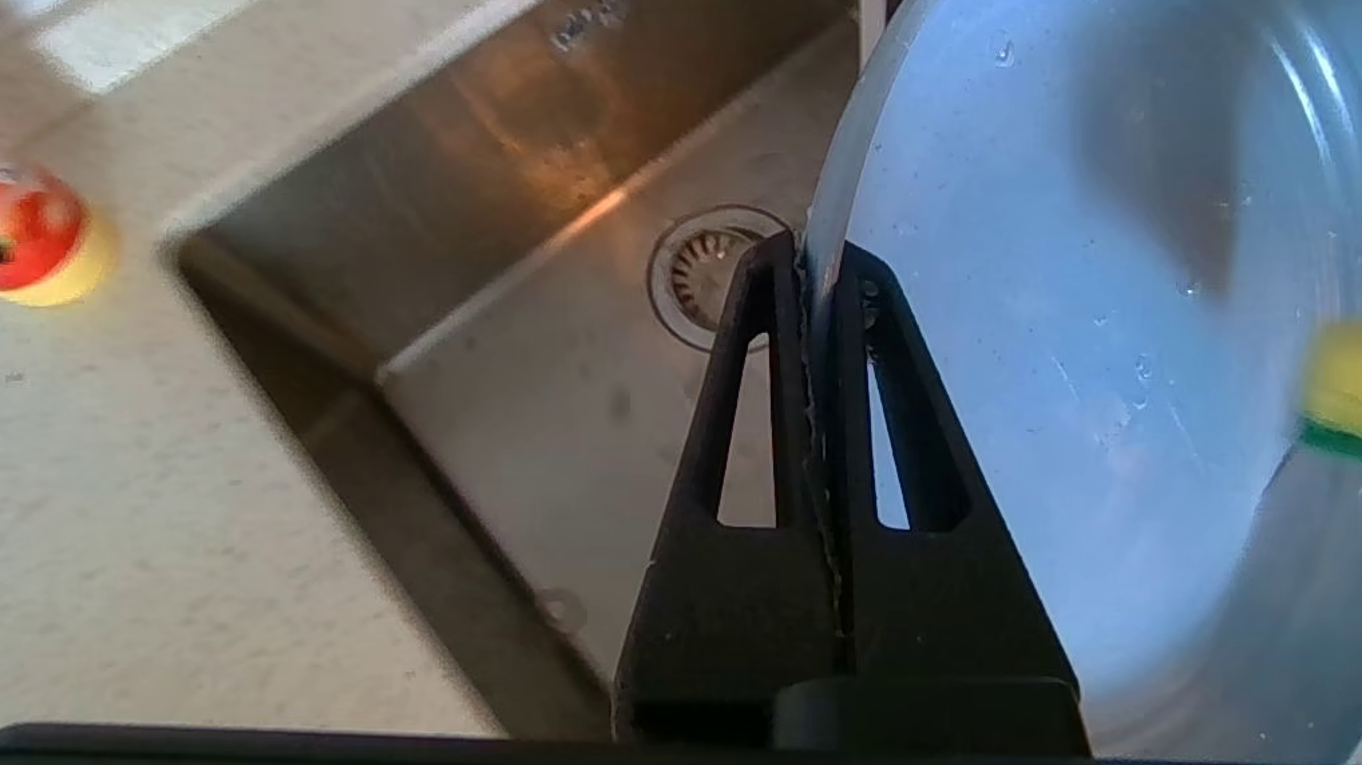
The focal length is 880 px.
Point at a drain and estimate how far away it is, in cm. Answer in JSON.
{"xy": [707, 241], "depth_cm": 64.3}
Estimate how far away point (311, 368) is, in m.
0.501
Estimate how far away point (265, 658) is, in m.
0.329
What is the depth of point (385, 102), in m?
0.446
